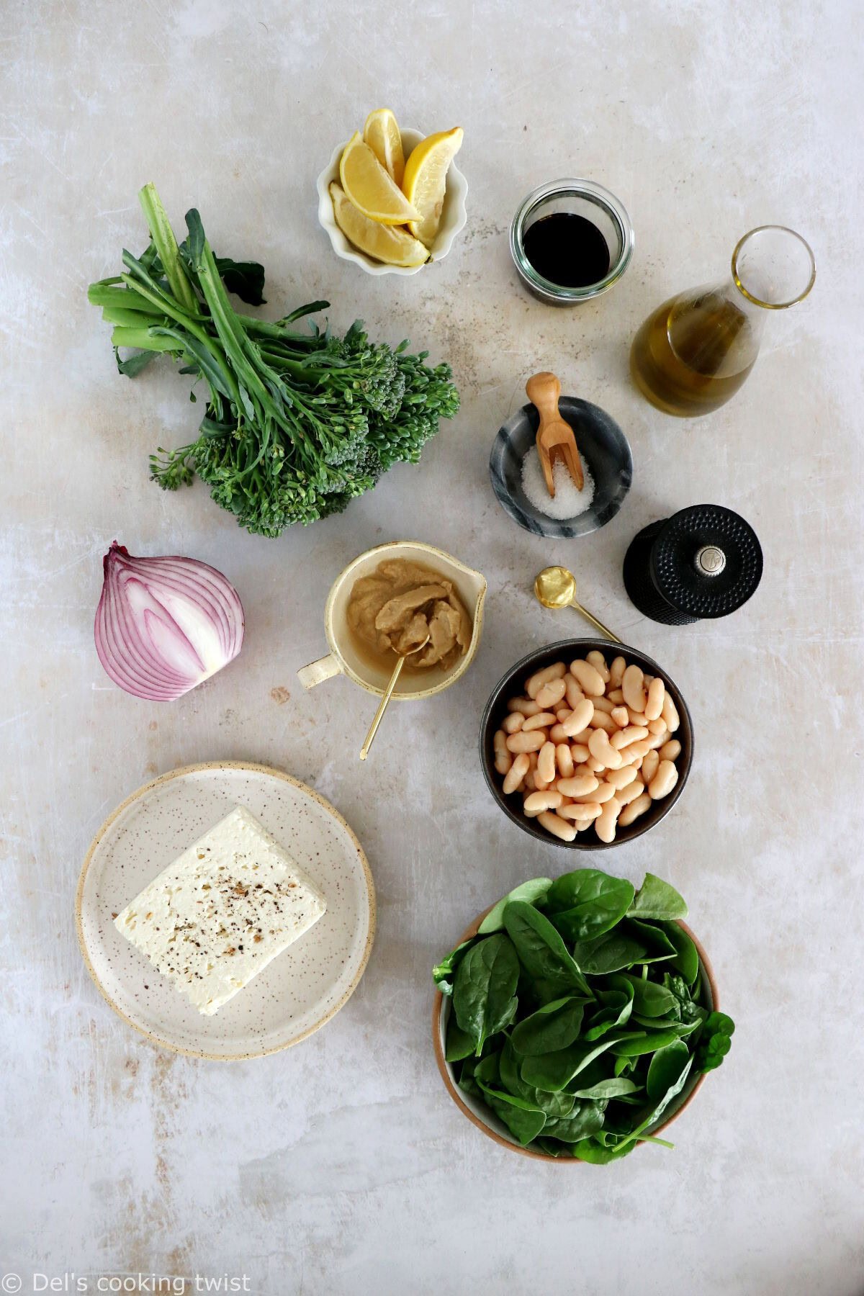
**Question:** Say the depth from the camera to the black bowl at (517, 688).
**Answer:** 64.9 cm

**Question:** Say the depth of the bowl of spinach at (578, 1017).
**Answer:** 57.5 cm

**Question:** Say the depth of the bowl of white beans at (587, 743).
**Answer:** 61.8 cm

